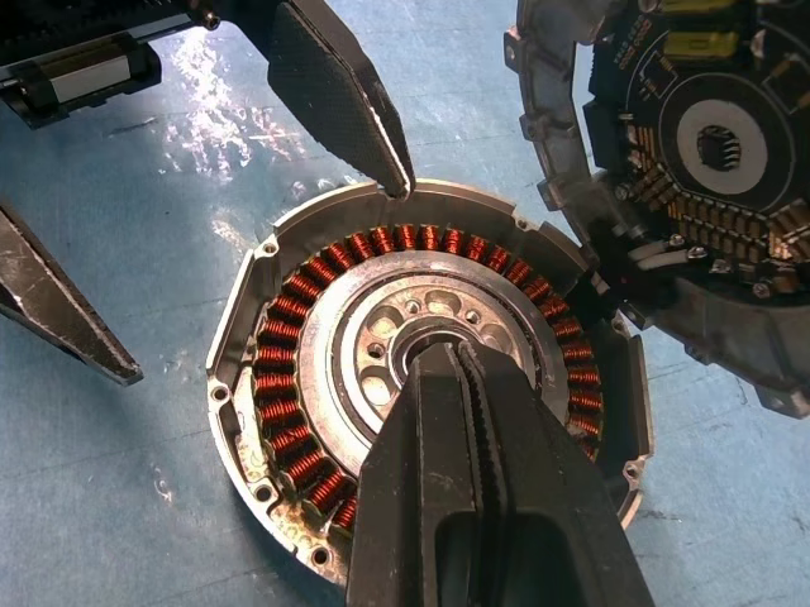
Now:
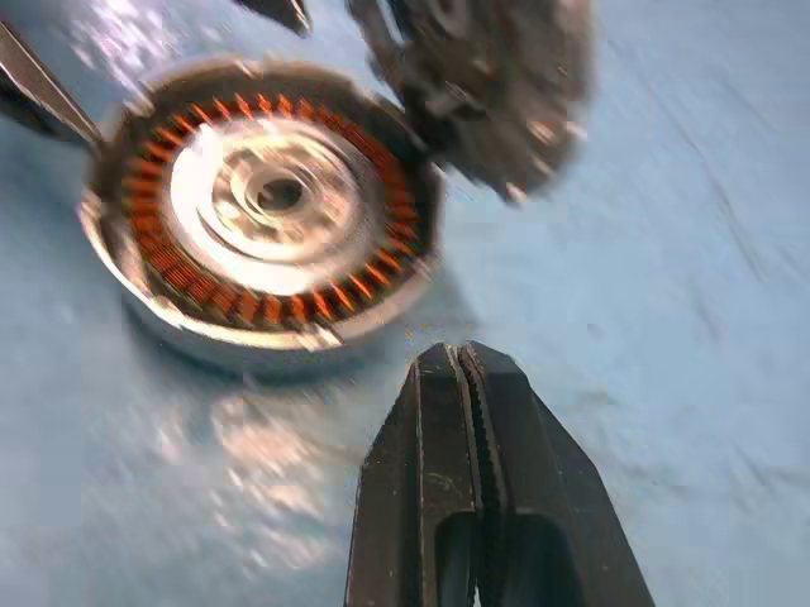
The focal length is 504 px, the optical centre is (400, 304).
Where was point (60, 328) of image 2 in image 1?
[150, 476]
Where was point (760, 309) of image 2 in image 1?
out of view
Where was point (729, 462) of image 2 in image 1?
out of view
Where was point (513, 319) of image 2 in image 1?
[689, 476]
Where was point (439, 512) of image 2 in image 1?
on the gripper
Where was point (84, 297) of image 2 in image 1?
[180, 435]
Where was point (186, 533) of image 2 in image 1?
out of view
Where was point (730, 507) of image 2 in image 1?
out of view
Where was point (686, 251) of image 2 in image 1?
out of view
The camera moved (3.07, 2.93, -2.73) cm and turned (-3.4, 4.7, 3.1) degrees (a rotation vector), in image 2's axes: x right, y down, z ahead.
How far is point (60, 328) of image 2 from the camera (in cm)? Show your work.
In image 1: (150, 476)
Lens distortion: small
Corrected for the turn = (150, 476) rotated by (3.4, -4.7, -3.1) degrees = (111, 465)
Shift in y = 465 - 328 = 137 px
Pixels from centre = 465 - 304 = 161 px
Depth = (focal length * move down - pixels from centre * move ahead) / shift = (504 * 2.93 - 161 * (-2.73)) / 137 = (1476.72 - (-439.53)) / 137 = 1916.25 / 137 = 14.0 cm
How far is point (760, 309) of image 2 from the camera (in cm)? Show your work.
In image 1: out of view, so can't triangulate
Depth: about 20.1 cm
